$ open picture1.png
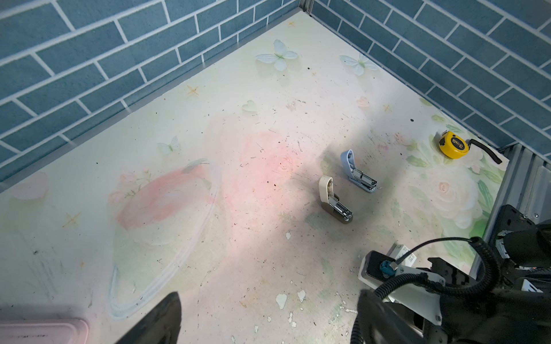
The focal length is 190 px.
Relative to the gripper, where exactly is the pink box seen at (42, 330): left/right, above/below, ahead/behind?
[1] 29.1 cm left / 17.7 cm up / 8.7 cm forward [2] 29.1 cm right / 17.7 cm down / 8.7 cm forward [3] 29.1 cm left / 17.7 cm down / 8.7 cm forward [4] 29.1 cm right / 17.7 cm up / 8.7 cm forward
[3]
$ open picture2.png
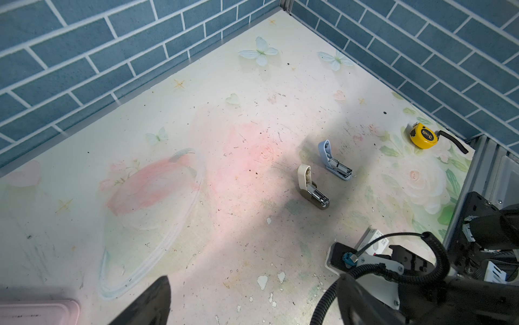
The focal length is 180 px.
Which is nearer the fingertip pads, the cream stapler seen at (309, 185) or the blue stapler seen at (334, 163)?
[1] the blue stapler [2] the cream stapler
[2]
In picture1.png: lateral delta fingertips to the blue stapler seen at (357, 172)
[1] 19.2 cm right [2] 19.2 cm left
[1]
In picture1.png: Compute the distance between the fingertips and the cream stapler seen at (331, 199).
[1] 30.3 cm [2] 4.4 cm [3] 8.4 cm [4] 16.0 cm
[1]
